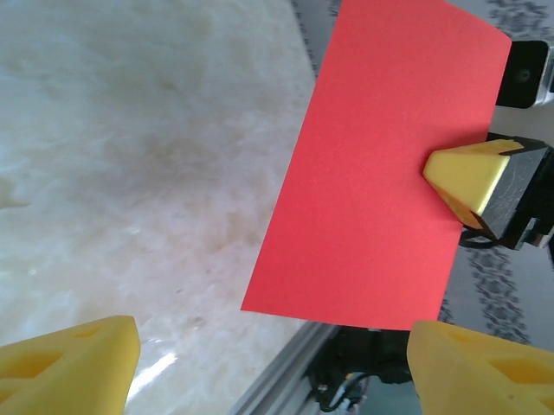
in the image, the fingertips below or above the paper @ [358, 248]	Below.
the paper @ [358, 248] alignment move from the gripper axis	Right by 45 mm; down by 26 mm.
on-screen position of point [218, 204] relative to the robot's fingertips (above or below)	Above.
